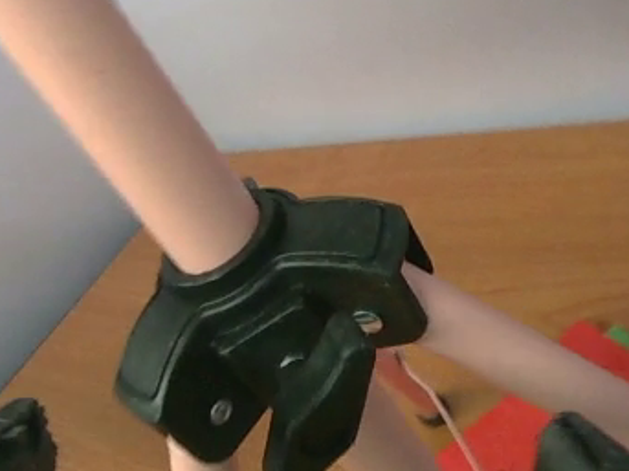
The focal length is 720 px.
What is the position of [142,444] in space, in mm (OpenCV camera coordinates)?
(-133, 160, 557)

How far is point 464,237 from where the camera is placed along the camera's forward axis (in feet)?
1.806

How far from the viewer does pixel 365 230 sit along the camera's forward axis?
5.19 inches

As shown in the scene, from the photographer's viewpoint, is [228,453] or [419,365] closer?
[228,453]

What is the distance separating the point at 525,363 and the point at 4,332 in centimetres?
76.6

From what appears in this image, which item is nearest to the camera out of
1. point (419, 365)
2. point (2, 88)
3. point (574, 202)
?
point (419, 365)

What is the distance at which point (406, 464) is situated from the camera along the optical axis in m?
0.182

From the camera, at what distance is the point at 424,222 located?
0.587 m

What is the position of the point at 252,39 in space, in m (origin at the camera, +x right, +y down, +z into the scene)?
(-0.063, -0.198, 0.713)

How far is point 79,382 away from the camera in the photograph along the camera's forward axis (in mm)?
661

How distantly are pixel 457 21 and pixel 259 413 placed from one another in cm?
50.2

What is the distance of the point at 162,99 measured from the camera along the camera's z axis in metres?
0.117

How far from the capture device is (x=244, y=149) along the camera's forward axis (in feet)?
2.840

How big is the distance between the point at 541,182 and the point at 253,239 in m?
0.463

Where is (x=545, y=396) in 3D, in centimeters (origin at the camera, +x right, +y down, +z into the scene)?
(4.6, 3.2, 14.7)

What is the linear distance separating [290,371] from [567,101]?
0.519 m

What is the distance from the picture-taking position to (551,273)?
482 millimetres

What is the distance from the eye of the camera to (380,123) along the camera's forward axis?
71.4cm

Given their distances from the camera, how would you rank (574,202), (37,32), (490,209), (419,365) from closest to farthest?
(37,32), (419,365), (574,202), (490,209)

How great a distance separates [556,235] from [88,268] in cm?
57.7

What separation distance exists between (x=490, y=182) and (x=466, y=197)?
0.074 feet

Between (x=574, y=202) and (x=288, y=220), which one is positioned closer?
(x=288, y=220)

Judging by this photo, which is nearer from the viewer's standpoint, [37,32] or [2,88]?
[37,32]
